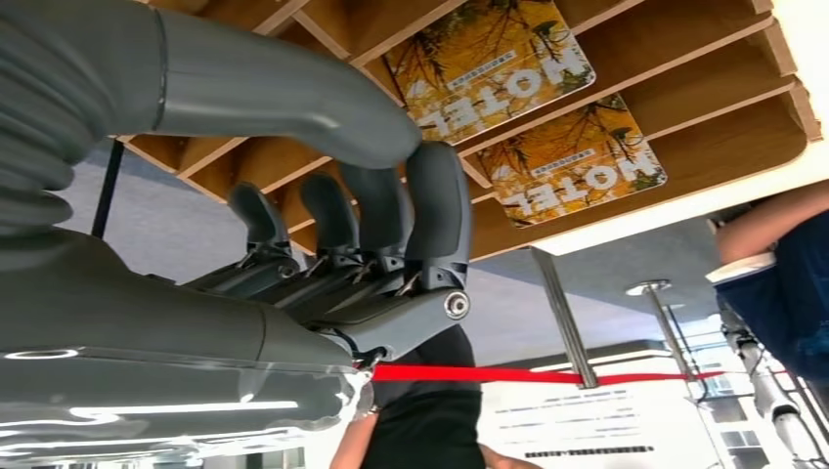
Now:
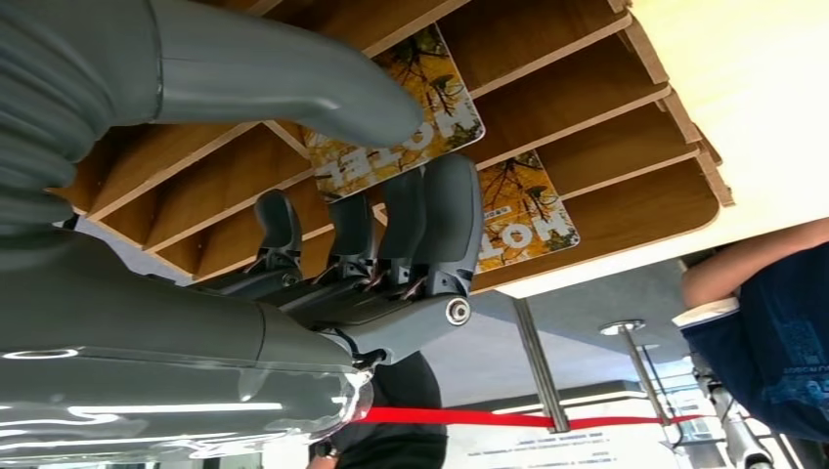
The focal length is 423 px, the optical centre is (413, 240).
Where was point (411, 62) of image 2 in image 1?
[508, 8]
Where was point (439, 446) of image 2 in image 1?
[474, 401]
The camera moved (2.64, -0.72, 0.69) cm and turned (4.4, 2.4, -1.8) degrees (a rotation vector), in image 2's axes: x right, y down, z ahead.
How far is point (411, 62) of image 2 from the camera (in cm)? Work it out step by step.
In image 1: (508, 8)
Lens distortion: small
With the camera's turn undone = (508, 8) rotated by (-4.4, -2.4, 1.8) degrees = (493, 53)
Shift in x = 493 - 411 = 82 px
Pixels from centre = 493 - 413 = 80 px
Depth = (focal length × move right - pixels from centre × move ahead) / shift = (423 × 2.64 - 80 × 0.69) / 82 = (1116.72 - 55.2) / 82 = 1061.52 / 82 = 12.9 cm
